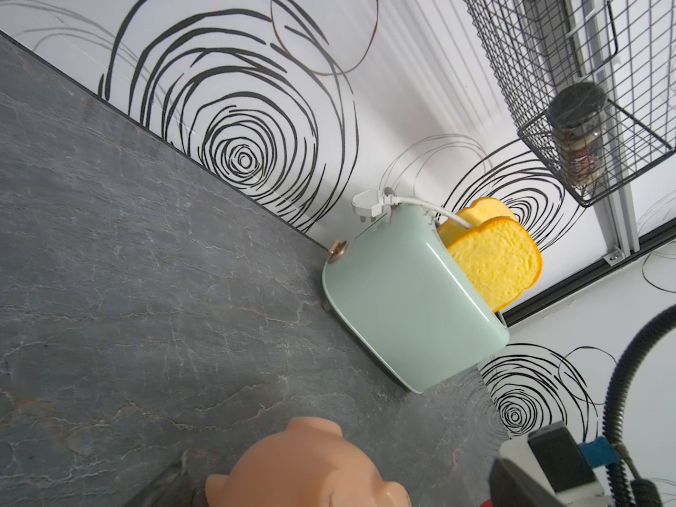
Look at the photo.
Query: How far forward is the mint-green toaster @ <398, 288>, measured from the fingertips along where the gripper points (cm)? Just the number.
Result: 27.9
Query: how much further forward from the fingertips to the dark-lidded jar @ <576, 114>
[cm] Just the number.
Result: 25.0
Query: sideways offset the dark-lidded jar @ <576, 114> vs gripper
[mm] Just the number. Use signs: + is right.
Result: +206
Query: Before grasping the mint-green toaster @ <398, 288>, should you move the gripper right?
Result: yes
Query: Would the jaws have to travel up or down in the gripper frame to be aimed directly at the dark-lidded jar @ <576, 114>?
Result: up
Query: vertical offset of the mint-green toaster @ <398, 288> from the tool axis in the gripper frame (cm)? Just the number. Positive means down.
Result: +8.5
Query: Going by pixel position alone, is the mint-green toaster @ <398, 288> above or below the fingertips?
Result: above
